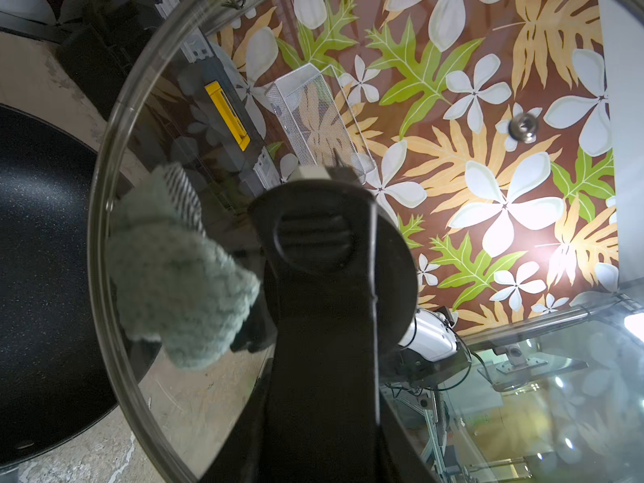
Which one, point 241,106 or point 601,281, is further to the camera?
point 601,281

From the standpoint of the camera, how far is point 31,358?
291mm

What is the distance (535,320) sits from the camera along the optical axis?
79.1cm

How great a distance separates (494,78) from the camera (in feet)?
1.989

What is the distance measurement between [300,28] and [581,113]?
2.170 feet

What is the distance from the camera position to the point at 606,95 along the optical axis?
23.33 inches

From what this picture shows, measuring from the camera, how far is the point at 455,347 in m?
0.428

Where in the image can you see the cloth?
[177,288]

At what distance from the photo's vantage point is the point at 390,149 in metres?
0.682

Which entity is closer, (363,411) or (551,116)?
(363,411)

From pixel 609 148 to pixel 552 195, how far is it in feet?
0.463

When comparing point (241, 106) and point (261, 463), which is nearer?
point (261, 463)

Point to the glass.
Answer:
[480, 259]

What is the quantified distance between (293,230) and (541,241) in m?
0.861

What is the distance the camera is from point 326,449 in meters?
0.068

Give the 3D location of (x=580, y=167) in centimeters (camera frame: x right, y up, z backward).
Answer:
(61.5, 16.7, -64.6)

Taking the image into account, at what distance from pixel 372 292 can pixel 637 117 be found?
897mm

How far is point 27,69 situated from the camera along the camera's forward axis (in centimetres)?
38.2

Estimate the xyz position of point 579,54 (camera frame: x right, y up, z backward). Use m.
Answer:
(0.550, 0.374, -0.574)
